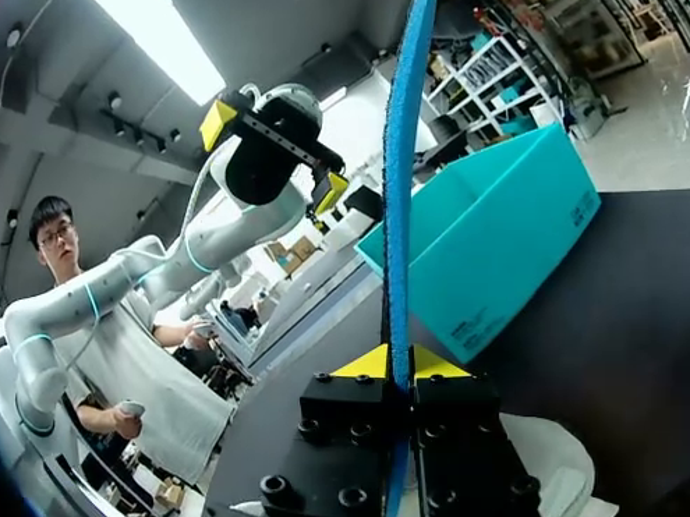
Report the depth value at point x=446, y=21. From where the picture was taken, point x=446, y=21 is about 2.27 m away.
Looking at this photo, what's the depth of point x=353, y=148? In camera coordinates, point x=353, y=148 has a depth of 4.59 m.
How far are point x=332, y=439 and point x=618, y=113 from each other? Point x=332, y=439 and point x=618, y=113 are 3.59 m apart.
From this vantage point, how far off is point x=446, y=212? From the viewpoint of this photo, point x=446, y=212 is 0.64 m away.
